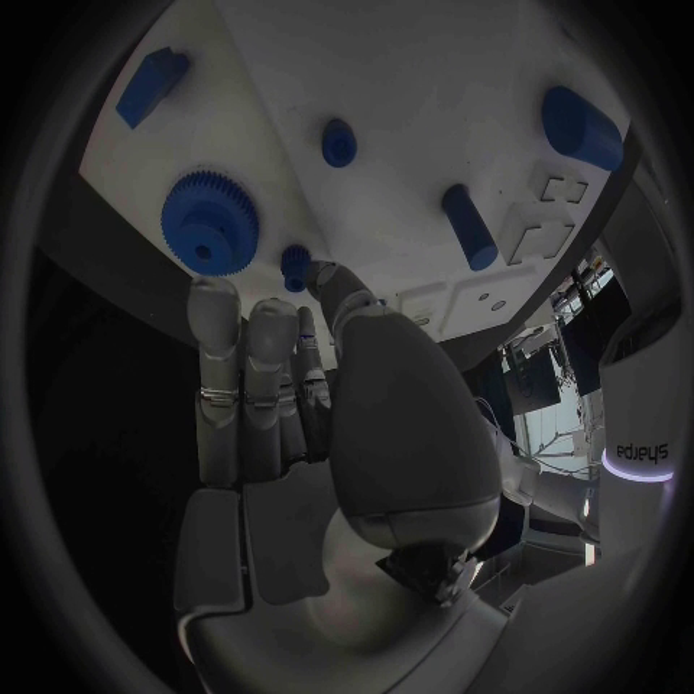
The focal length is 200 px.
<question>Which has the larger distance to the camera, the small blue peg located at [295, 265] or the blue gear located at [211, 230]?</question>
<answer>the small blue peg</answer>
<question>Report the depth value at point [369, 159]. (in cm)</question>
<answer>7.3 centimetres</answer>
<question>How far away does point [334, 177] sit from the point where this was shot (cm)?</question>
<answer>7.8 centimetres</answer>
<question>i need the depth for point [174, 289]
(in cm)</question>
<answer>13.6 centimetres</answer>
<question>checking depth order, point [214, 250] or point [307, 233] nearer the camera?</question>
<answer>point [214, 250]</answer>
